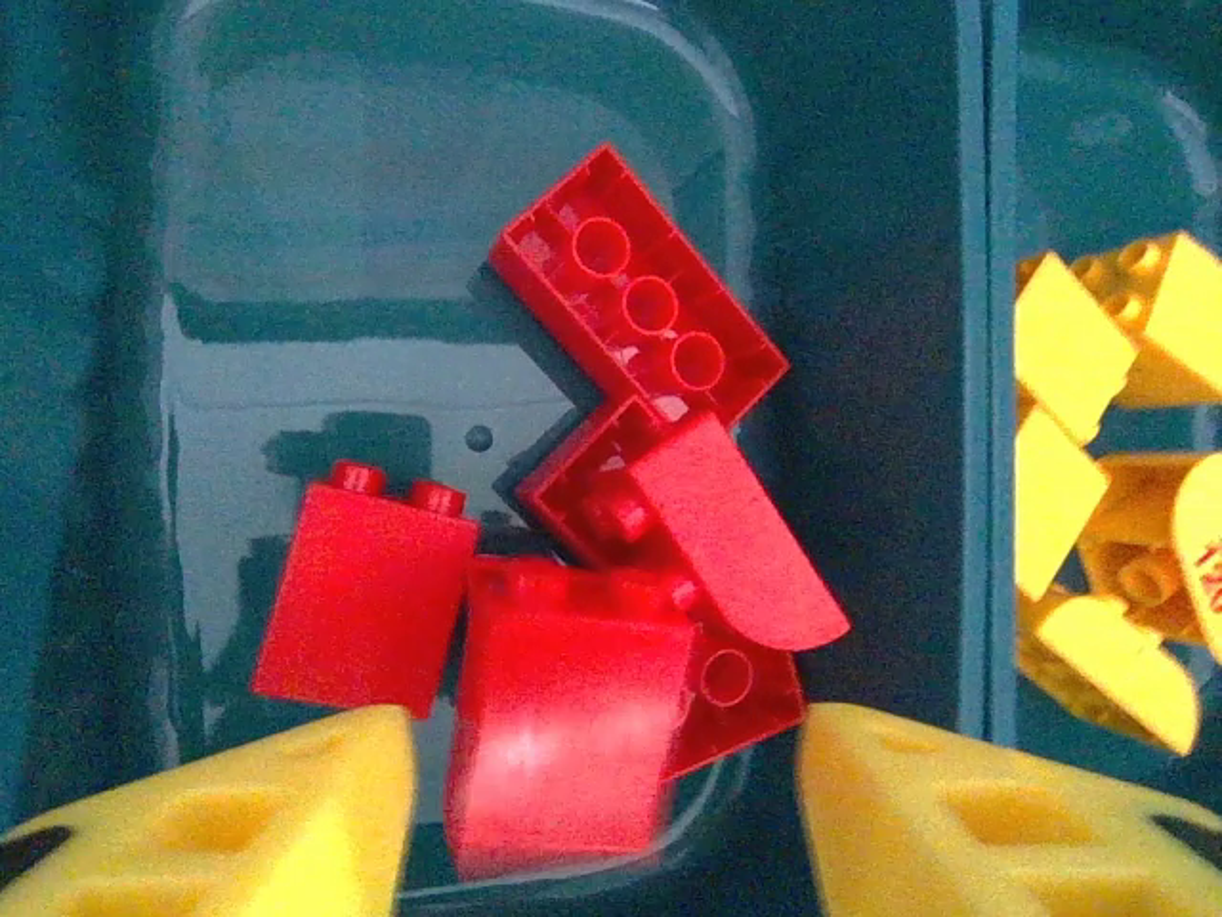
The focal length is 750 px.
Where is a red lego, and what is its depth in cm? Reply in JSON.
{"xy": [371, 583], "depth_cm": 13.4}
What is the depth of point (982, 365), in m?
0.136
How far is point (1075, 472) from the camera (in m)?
0.185
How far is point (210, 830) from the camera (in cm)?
7.1
